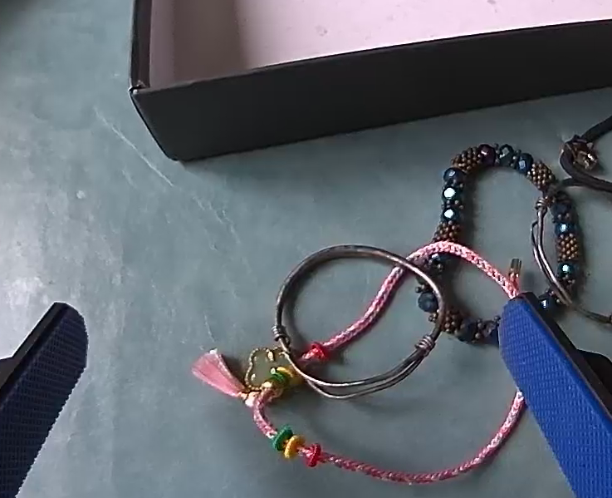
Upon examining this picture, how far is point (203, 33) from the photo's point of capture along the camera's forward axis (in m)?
0.191

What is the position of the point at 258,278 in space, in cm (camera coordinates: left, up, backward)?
(1.4, -0.9, -15.5)

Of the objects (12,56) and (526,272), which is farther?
(12,56)

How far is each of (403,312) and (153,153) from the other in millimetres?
101

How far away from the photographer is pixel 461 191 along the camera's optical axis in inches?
6.18

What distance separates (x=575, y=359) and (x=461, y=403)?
0.056 m

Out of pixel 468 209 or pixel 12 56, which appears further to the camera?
pixel 12 56

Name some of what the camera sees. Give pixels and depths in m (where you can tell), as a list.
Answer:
- dark beaded bracelet (460,195)
- dark open box (460,87): 0.156 m
- pink cord bracelet (377,470)
- metal bangle (352,387)

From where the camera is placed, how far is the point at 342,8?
0.191m

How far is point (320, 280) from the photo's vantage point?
153 mm

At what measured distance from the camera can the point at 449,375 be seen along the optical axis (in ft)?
0.461

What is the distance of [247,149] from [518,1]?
135 millimetres

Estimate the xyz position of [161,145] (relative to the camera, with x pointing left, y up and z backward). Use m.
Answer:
(0.047, 0.033, -0.160)

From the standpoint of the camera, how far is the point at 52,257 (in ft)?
0.526

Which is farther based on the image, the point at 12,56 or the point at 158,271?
the point at 12,56

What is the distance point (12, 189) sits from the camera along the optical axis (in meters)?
0.171

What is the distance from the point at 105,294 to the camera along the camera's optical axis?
0.508ft
